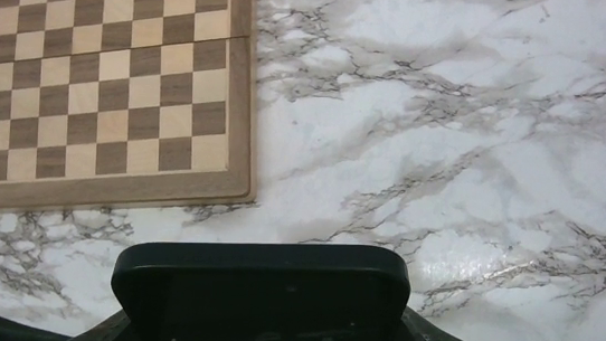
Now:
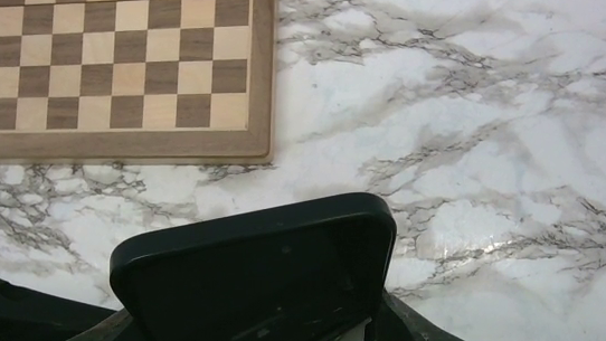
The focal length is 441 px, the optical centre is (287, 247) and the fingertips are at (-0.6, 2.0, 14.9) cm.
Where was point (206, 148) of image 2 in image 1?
[188, 189]
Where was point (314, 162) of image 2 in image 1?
[297, 198]
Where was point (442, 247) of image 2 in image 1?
[429, 279]
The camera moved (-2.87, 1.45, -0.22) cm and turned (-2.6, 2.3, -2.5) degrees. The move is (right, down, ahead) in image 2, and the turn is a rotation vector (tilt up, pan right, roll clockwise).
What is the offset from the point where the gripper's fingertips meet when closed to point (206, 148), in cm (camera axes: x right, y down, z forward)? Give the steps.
Match in image 1: (188, 189)
Lens distortion: small
With the camera's turn undone = (188, 189) rotated by (2.6, -2.3, 2.5) degrees = (172, 163)
Parallax in x = 172 − 206 = -34 px
Pixels from centre = 172 − 287 = -115 px
Depth = (focal length × move right − pixels from centre × move ahead) / parallax = (441 × (-2.87) − (-115) × (-0.22)) / (-34) = (-1265.67 − 25.3) / (-34) = -1290.97 / (-34) = 38.0 cm
Right of the camera = (x − centre x) × depth / focal length = (206 − 287) × 38.0 / 441 = -7.0 cm
Down from the camera = (y − centre y) × depth / focal length = (148 − 247) × 38.0 / 441 = -8.5 cm
Offset = (right, down, depth) − fingertips = (-7.0, -8.5, 38.0) − (-0.6, 2.0, 14.9) = (-6.4, -10.5, 23.1) cm
Between the fingers? no
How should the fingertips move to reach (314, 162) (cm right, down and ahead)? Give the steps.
Match in image 1: (297, 198)
Lens distortion: small
With the camera's turn undone = (297, 198) rotated by (2.6, -2.3, 2.5) degrees = (282, 178)
Parallax in x = 282 − 314 = -32 px
Pixels from centre = 282 − 287 = -5 px
Depth = (focal length × move right − pixels from centre × move ahead) / parallax = (441 × (-2.87) − (-5) × (-0.22)) / (-32) = (-1265.67 − 1.1) / (-32) = -1266.77 / (-32) = 39.6 cm
Right of the camera = (x − centre x) × depth / focal length = (314 − 287) × 39.6 / 441 = 2.4 cm
Down from the camera = (y − centre y) × depth / focal length = (162 − 247) × 39.6 / 441 = -7.6 cm
Offset = (right, down, depth) − fingertips = (2.4, -7.6, 39.6) − (-0.6, 2.0, 14.9) = (3.0, -9.6, 24.7) cm
Between the fingers? no
